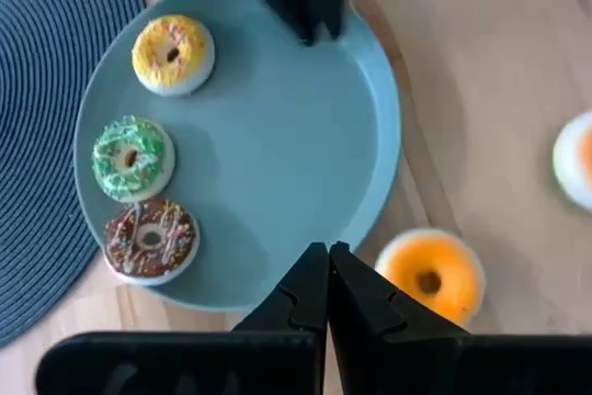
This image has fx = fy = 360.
**If you swept your eyes down from the top edge of the picture, which of the yellow donut located at (x=173, y=54) or the green donut located at (x=133, y=157) would you come to first?**
The yellow donut

**Tapping the green donut located at (x=133, y=157) on its right edge sends it which way, away from the centre or toward the centre of the image?**
Away from the centre

**Turning the photo upside down by flipping it top to bottom, on which side would the green donut located at (x=133, y=157) appear, right or left?**
Left

